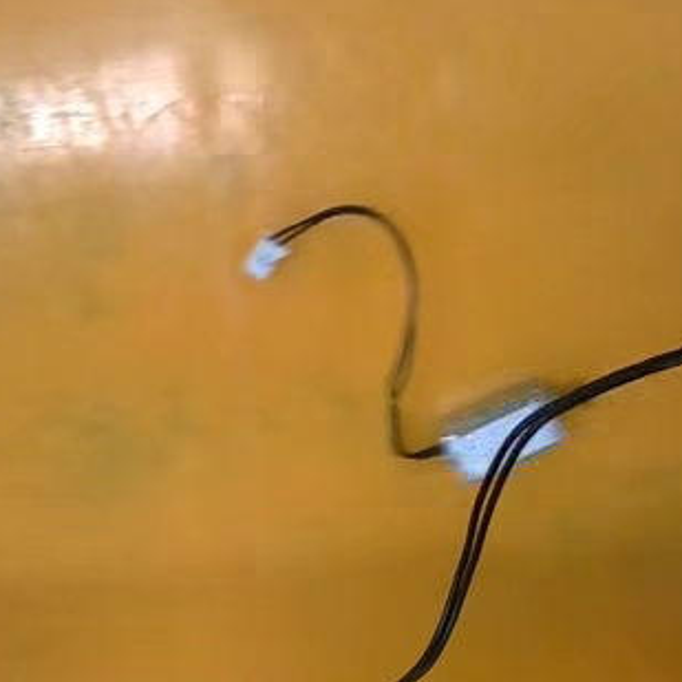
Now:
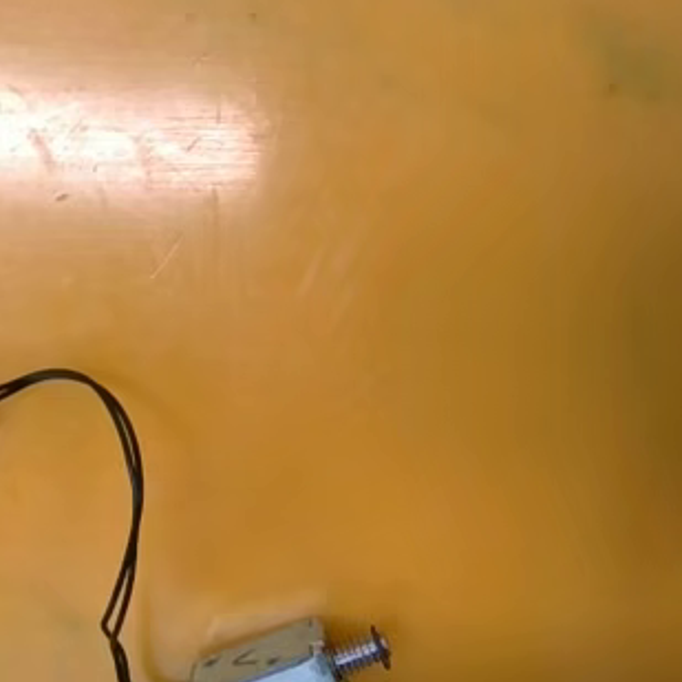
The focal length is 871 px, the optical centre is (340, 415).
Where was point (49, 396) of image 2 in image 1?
[335, 228]
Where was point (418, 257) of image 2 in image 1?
[597, 102]
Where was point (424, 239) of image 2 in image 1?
[601, 89]
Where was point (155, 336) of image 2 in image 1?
[410, 178]
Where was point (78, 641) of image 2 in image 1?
[353, 415]
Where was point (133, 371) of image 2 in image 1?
[395, 205]
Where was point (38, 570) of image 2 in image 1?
[327, 362]
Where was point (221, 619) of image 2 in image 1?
[461, 389]
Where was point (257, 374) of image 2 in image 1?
[483, 199]
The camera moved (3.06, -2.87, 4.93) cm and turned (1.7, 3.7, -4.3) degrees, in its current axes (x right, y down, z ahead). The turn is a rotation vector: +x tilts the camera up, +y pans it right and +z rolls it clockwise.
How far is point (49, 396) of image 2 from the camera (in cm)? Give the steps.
In image 1: (335, 228)
Lens distortion: small
Without the rotation = (335, 228) rotated by (-1.7, -3.7, 4.3) degrees = (292, 253)
Disparity in x = 292 - 49 = 243 px
Pixels from centre = 292 - 340 = -48 px
Depth = (focal length * move right - pixels from centre * move ahead) / disparity = (871 * 3.06 - (-48) * 4.93) / 243 = (2665.26 - (-236.64)) / 243 = 2901.9 / 243 = 11.9 cm
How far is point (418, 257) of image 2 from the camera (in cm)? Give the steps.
In image 1: (597, 102)
Lens distortion: small
Without the rotation = (597, 102) rotated by (-1.7, -3.7, 4.3) degrees = (556, 153)
Disparity in x = 556 - 418 = 138 px
Pixels from centre = 556 - 340 = 216 px
Depth = (focal length * move right - pixels from centre * move ahead) / disparity = (871 * 3.06 - 216 * 4.93) / 138 = (2665.26 - 1064.88) / 138 = 1600.38 / 138 = 11.6 cm
